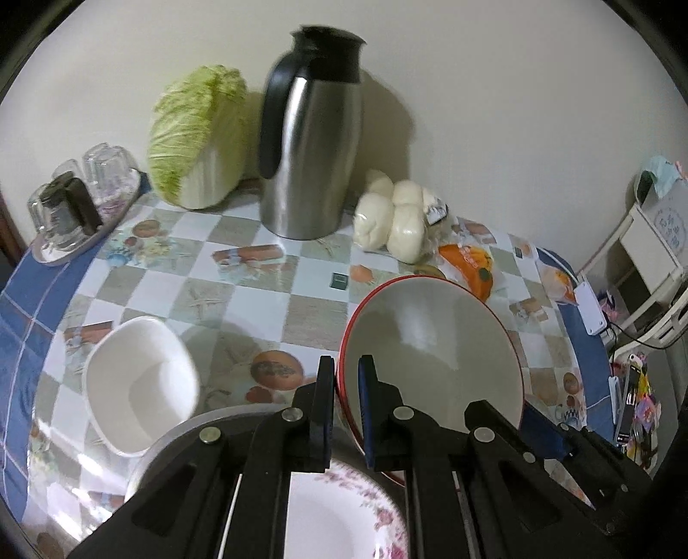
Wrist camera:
> Depth reading at point (302,497)? (Unit: cm)
Around 16.0cm.
> How far apart, point to point, are point (303,269) and point (468,384)? (Unit: cm)
Somewhere around 22.9cm.
> Depth estimate for point (294,174), please. (Unit: cm)
That's 27.9cm.
> How far does point (195,173) lie from the point of view of this shot? (Unit: cm)
27.2cm.
> I'd like to know which is nearer the camera: point (303,269) or point (250,410).
Pretty sure it's point (250,410).
> what is distance of point (437,111) to the camera
(Unit: cm)
31.2cm, roughly.
> What's the straight distance from point (302,497) over to point (294,174)? (Unit: cm)
Roughly 32.2cm in a straight line.
> Compute the depth of point (468,384) in camera coordinates. (Unit: cm)
That's 15.7cm.
